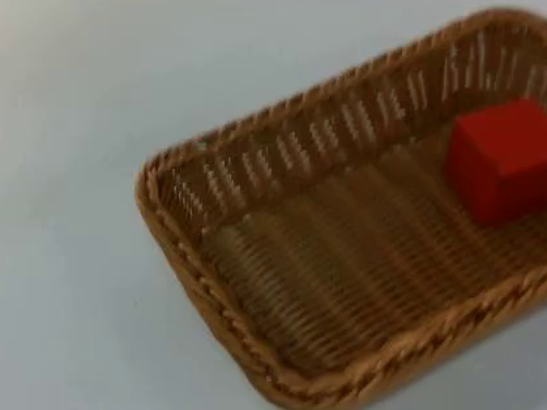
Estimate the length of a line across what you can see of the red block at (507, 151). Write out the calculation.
Real span ≈ 6.8 cm
Edges: (493, 107), (528, 212)
Apparent span = √((528 − 493)² + (212 − 107)²) = 111 px
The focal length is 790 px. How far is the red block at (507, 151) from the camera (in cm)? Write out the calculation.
Depth = focal length × real span / apparent span = 790 × 6.8 / 111 = 48.4 cm
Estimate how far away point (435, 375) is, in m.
0.458
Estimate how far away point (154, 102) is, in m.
0.612
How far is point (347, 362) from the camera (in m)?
0.455
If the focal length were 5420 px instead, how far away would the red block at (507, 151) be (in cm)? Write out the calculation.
Depth = focal length × real span / apparent span = 5420 × 6.8 / 111 = 332.0 cm
